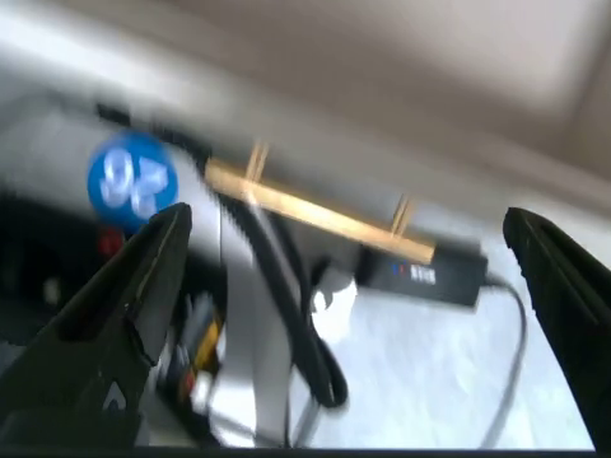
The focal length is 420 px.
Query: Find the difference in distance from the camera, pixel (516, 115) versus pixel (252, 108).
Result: about 0.144 meters
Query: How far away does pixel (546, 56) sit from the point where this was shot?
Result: about 0.300 meters
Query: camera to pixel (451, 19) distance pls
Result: about 0.299 meters
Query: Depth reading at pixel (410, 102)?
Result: about 0.309 meters
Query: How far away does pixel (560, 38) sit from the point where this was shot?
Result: about 0.297 meters
